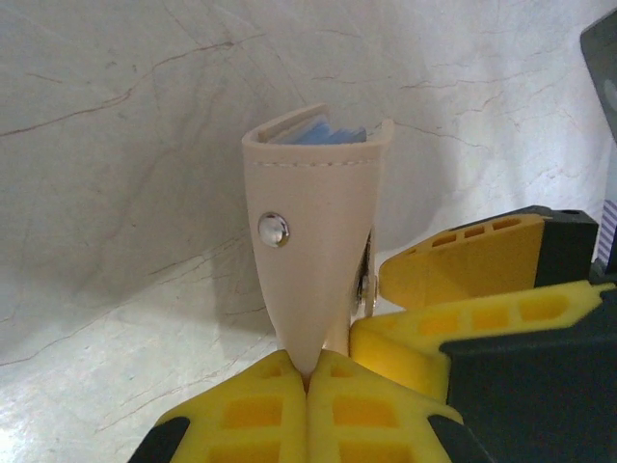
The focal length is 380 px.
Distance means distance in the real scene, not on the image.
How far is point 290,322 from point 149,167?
62 mm

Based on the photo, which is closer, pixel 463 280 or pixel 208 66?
pixel 208 66

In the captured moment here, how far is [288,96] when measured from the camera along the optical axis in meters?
0.135

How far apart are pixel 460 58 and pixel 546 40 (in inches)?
4.74

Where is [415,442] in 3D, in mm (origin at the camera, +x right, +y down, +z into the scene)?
(17, 31, 56)

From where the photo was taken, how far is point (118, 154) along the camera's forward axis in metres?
0.102

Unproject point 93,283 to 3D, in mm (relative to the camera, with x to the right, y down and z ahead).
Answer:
(-58, 14, 104)

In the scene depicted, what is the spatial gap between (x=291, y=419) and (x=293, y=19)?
12.5 centimetres

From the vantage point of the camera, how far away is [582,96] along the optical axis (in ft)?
1.109

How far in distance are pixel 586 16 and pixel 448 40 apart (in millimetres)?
215

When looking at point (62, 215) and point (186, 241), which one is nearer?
point (62, 215)

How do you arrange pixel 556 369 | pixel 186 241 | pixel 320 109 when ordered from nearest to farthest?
pixel 556 369 → pixel 186 241 → pixel 320 109

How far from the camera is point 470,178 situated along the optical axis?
0.230 metres

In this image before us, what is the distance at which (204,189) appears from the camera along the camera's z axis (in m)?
0.120

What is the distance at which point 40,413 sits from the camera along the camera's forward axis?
0.101 metres

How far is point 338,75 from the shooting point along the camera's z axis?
148mm

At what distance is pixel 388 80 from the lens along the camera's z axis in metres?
0.168

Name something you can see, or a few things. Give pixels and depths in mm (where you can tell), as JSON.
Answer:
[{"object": "blue credit cards", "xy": [318, 135]}, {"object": "cream card holder", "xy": [318, 222], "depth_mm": 74}]
